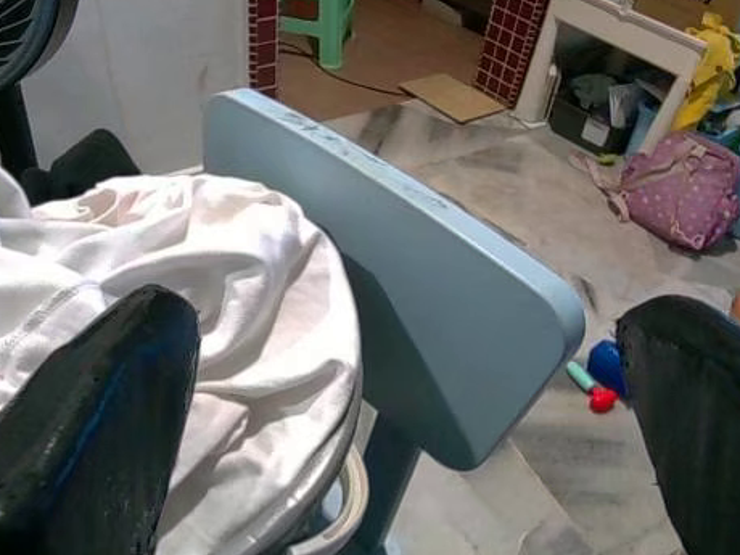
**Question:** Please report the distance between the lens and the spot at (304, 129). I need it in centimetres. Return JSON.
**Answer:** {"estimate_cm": 51.5}

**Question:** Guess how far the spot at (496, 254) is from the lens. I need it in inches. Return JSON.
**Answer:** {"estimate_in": 16.7}

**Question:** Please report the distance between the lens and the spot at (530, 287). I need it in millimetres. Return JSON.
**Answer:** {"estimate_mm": 410}

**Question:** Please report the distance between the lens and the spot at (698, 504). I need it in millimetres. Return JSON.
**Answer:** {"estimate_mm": 82}

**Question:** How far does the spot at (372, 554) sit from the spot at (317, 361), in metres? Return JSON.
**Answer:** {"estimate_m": 0.362}

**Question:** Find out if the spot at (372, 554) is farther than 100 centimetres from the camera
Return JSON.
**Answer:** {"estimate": false}

